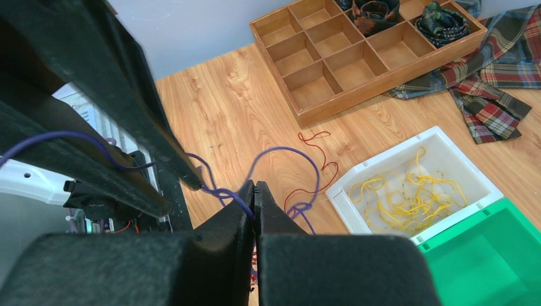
Input: Sweeping your eyes across from the left edge, would the plaid cloth near x=502, y=66 be seen before or after the midpoint?
Output: After
Input: One statement says the plaid cloth near x=502, y=66 is right of the image centre; another says it is left. Which should be accepted, the second or the first?
Output: The first
Input: Going by the picture, should the white bin near x=444, y=159 be shifted left or right to make it less off-centre?
Output: Left
